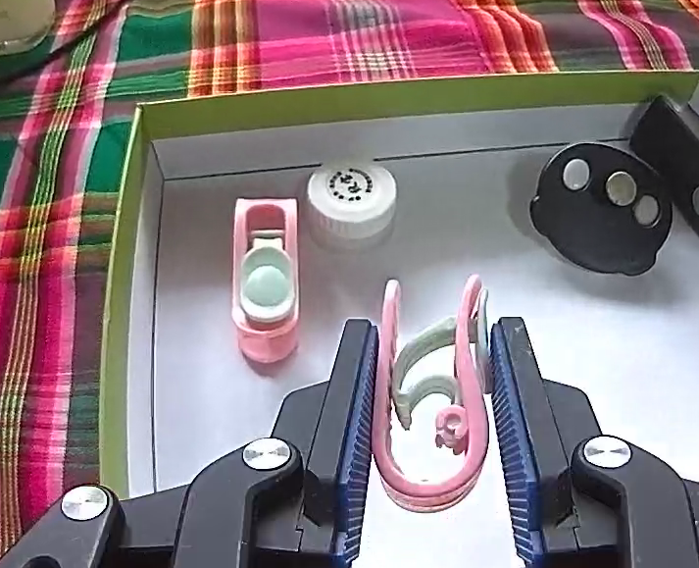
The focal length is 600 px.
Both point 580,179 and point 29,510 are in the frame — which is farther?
point 580,179

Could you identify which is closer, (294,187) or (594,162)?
(594,162)

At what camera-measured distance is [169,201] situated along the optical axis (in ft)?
0.65

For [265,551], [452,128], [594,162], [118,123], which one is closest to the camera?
[265,551]

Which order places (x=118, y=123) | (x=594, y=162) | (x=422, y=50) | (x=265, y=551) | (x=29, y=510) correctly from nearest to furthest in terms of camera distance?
1. (x=265, y=551)
2. (x=29, y=510)
3. (x=594, y=162)
4. (x=118, y=123)
5. (x=422, y=50)

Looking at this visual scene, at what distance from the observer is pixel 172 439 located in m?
0.16

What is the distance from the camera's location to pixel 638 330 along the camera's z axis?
0.565ft

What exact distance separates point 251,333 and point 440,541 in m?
0.07

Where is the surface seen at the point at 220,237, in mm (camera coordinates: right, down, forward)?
(-42, -14, 191)

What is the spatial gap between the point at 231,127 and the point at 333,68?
0.07 meters

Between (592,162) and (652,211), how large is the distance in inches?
1.01

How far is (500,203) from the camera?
0.20m

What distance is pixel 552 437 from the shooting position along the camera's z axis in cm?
8.4

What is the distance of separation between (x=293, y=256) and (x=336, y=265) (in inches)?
0.98

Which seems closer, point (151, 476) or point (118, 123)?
point (151, 476)

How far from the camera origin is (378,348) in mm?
118

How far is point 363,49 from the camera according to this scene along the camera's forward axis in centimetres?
24.5

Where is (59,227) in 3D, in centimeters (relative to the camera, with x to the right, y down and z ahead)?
(-10.2, -1.6, 19.4)

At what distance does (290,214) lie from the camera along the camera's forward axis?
0.557 feet

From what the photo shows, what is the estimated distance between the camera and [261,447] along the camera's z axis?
0.09 meters

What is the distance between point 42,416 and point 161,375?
40 mm

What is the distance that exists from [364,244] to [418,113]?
49mm

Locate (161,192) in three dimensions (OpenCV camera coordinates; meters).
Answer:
(-0.064, -0.029, 0.196)
